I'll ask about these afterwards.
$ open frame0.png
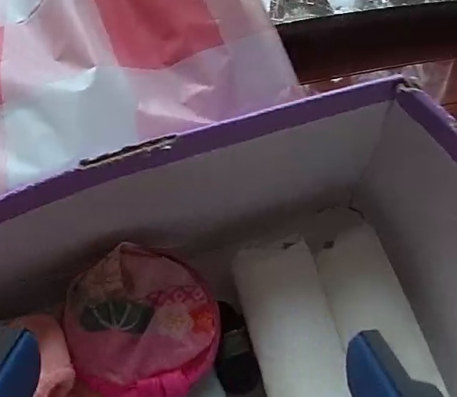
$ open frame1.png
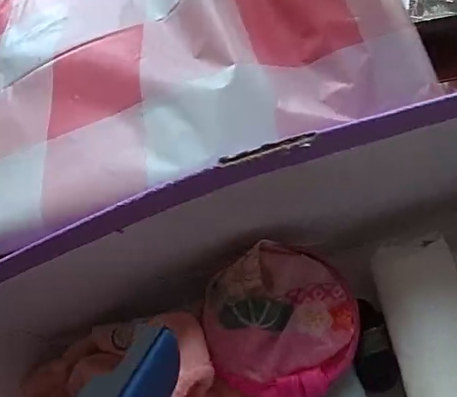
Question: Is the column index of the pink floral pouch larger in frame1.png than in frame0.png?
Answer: yes

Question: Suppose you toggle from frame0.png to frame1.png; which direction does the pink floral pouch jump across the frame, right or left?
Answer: right

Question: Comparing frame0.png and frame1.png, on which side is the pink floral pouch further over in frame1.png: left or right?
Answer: right

